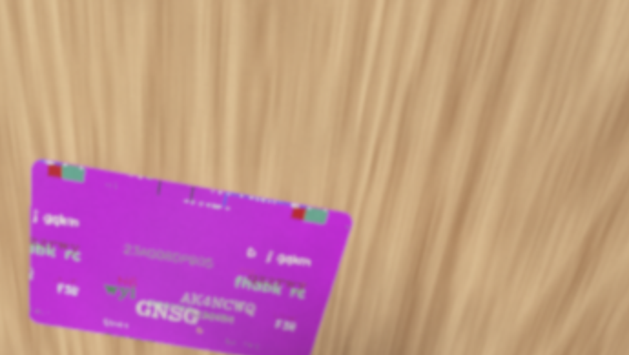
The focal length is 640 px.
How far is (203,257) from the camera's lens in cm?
17.6

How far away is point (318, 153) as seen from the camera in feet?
0.548

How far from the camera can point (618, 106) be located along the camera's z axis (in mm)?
169

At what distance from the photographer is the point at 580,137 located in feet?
0.563

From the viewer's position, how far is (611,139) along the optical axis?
17.3cm
